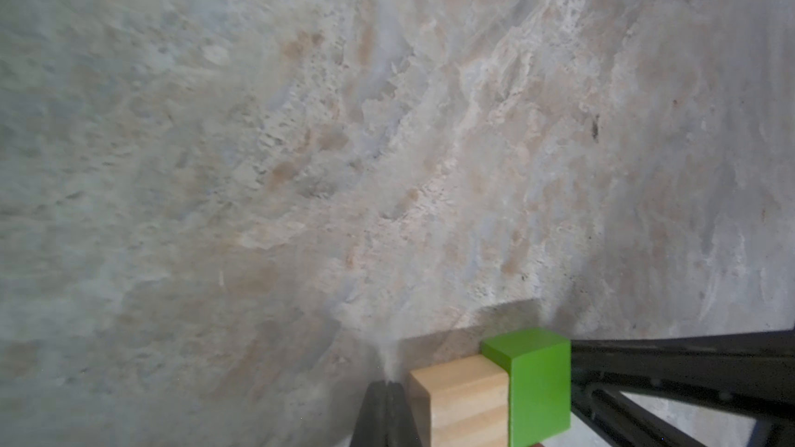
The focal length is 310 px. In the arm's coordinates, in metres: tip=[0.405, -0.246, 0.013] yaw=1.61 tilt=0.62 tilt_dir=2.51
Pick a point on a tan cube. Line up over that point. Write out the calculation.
Tan cube: pixel (461, 408)
Spot straight below the gripper: (371, 391)
Gap right in the picture ~ 0.024 m
Gap up in the picture ~ -0.003 m
Picture right, in the arm's axes = (cos(yaw), sin(yaw)) = (cos(1.61), sin(1.61)) = (-0.039, 0.999)
Picture up, in the arm's axes = (-sin(yaw), cos(yaw)) = (-0.999, -0.039)
Move = gap right * picture right + gap up * picture up = 0.024 * (-0.039, 0.999) + (-0.003) * (-0.999, -0.039) = (0.002, 0.024) m
Goal = tip + move = (0.405, -0.246) + (0.002, 0.024) = (0.407, -0.222) m
Distance to move = sqrt(0.002**2 + 0.024**2) = 0.024 m
Already lined up (within 0.02 m)? 0.024 >= 0.02, so no
